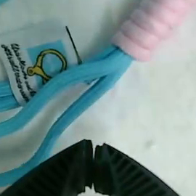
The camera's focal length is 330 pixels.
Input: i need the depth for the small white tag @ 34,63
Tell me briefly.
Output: Depth: 0.135 meters.
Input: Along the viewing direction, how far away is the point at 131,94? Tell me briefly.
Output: Somewhere near 0.136 meters.
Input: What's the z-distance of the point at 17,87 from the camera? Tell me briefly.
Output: The point at 17,87 sits about 0.139 meters away.
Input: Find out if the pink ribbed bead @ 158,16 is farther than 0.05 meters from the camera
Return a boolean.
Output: true
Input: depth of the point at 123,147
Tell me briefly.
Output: Close to 0.146 meters.
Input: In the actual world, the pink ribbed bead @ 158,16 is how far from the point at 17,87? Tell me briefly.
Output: Looks like 0.064 meters.
